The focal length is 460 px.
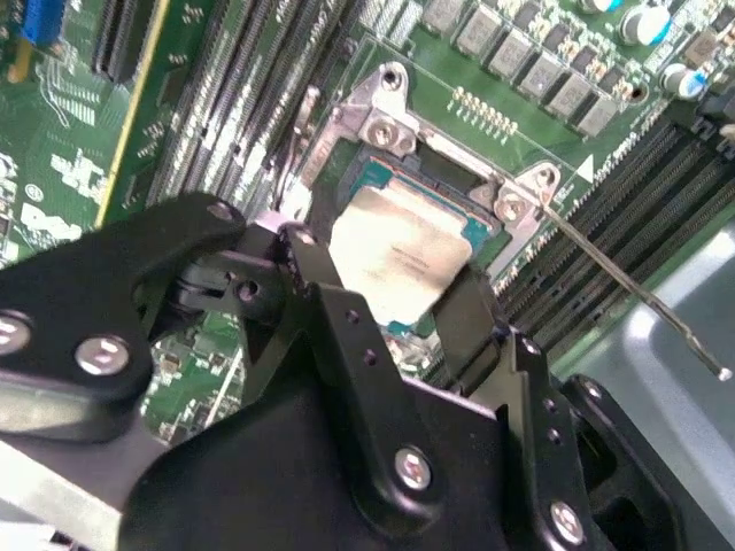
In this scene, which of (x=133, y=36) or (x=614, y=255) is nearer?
(x=133, y=36)

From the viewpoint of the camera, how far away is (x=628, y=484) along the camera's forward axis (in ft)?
0.30

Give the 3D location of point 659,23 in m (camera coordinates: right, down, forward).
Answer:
(0.074, -0.063, 0.113)

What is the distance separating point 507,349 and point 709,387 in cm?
7.5

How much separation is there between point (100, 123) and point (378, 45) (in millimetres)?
86

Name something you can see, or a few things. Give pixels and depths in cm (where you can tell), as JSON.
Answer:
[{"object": "thin socket lever", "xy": [629, 284]}, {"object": "cpu", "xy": [396, 247], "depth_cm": 14.8}]

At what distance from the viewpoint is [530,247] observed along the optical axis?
0.511 ft

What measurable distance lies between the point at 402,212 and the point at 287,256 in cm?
4.8

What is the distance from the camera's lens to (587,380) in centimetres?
11.3

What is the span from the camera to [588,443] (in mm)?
101

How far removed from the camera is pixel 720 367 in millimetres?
81

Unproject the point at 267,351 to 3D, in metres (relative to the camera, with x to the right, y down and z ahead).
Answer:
(-0.022, 0.018, 0.103)

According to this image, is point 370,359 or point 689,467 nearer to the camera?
point 370,359

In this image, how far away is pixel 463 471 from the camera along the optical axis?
0.07 meters

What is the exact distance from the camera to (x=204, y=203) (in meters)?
0.10

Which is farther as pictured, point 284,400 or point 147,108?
point 147,108

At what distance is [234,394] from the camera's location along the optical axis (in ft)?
0.65
